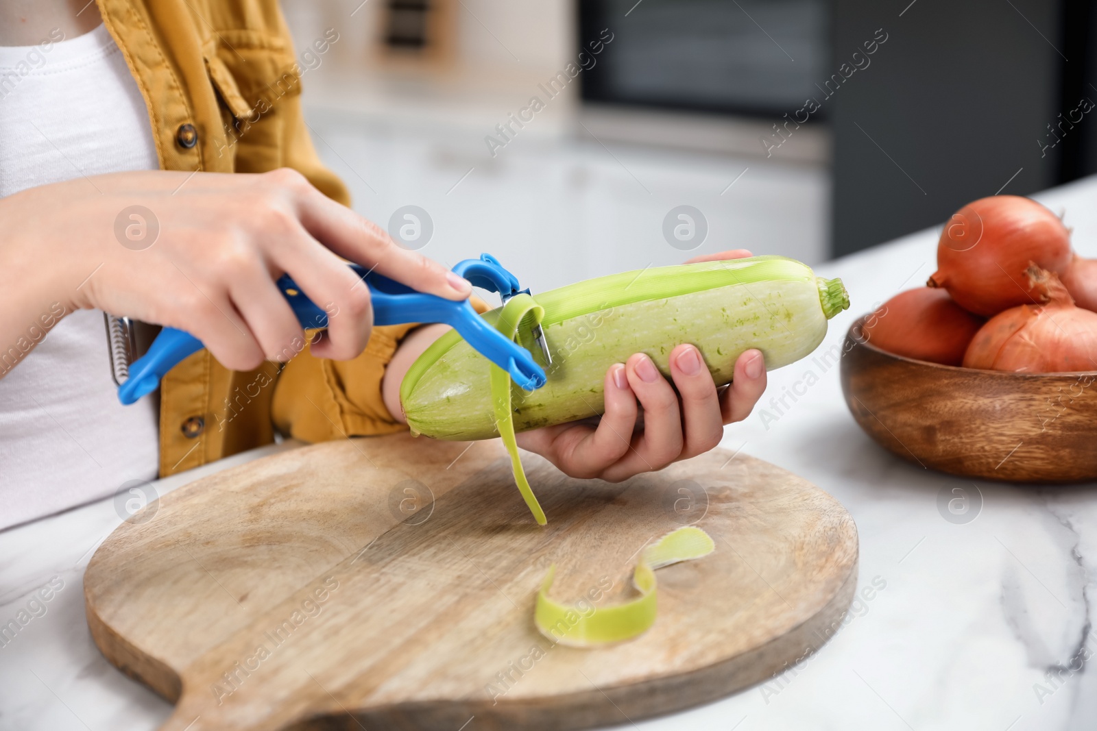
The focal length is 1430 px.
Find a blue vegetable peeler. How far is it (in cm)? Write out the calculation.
Pixel: (383, 314)
Edges: (113, 353), (537, 327)
Size in pixels = sqrt((537 - 113)^2 + (353 - 327)^2) = 425 px
True size: about 17.7 cm
Depth = focal length * true size / size in pixels = 1430 * 17.7 / 425 = 59.6 cm
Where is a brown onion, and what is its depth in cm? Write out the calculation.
Pixel: (998, 252)
Edges: (930, 286), (1060, 220)
Size in pixels = sqrt((1060 - 930)^2 + (286 - 220)^2) = 146 px
True size: about 6.8 cm
Depth = focal length * true size / size in pixels = 1430 * 6.8 / 146 = 66.6 cm
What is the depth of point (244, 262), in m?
0.538
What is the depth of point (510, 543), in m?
0.622
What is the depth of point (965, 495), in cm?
66.4
